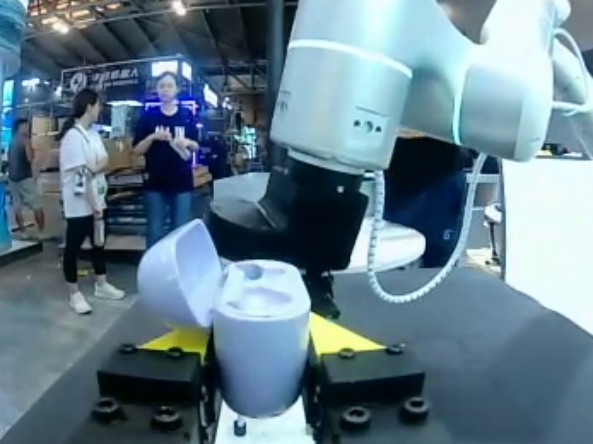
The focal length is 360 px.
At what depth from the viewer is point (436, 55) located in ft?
0.724

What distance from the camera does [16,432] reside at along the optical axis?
0.201 m

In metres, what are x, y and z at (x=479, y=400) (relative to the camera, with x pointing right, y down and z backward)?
(0.186, 0.183, -0.297)

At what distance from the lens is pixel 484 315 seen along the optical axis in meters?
0.495

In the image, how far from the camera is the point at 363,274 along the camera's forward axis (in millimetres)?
722

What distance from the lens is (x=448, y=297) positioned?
578 mm

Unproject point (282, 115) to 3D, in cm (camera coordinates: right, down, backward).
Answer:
(-0.9, -7.5, -24.6)

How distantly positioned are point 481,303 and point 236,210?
0.470 m

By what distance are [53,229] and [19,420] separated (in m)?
3.772

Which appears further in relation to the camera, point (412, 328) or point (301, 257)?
point (412, 328)

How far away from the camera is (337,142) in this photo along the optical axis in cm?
23.2

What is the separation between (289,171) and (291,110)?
0.155ft

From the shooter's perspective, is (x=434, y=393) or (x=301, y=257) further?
(x=434, y=393)

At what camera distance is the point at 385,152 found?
249 mm

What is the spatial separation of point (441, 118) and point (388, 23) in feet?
0.282

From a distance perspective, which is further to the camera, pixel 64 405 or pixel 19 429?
pixel 64 405

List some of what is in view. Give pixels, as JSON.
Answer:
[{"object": "case", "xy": [262, 335]}]

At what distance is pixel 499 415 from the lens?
0.869 feet
